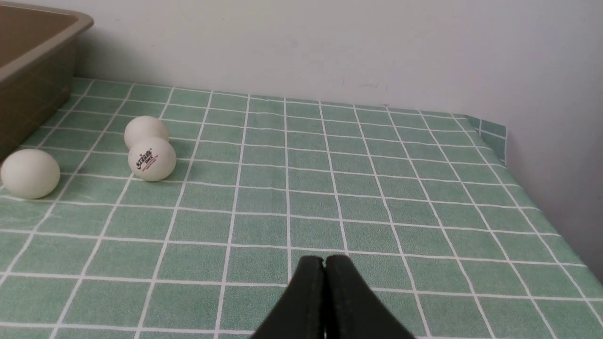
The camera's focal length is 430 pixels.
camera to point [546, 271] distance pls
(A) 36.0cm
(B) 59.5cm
(A) 36.0cm
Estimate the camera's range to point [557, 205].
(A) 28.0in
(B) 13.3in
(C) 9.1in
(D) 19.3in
(A) 28.0in
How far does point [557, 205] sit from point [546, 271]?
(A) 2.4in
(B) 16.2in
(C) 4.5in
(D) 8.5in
(B) 16.2in
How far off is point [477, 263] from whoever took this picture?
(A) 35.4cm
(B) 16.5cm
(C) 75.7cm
(A) 35.4cm
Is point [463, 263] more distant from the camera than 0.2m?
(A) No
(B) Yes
(B) Yes
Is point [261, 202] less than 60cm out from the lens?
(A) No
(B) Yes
(B) Yes
